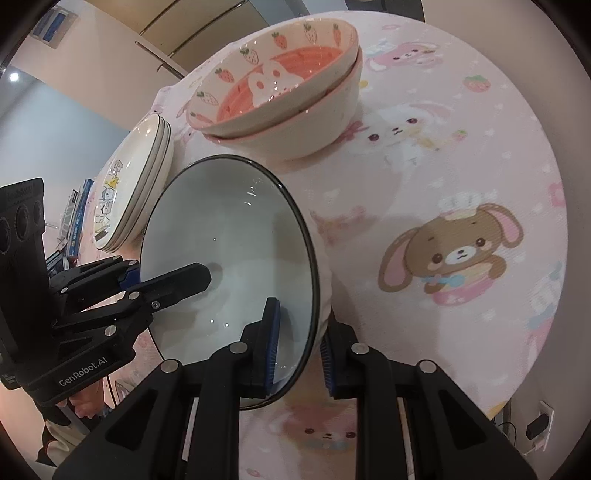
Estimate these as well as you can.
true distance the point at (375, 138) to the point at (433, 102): 0.064 m
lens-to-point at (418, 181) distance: 0.121 m
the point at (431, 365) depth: 0.061 m
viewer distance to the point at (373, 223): 0.128 m
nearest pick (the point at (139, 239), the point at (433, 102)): The point at (433, 102)
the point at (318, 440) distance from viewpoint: 0.107 m
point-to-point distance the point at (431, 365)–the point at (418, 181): 0.105 m
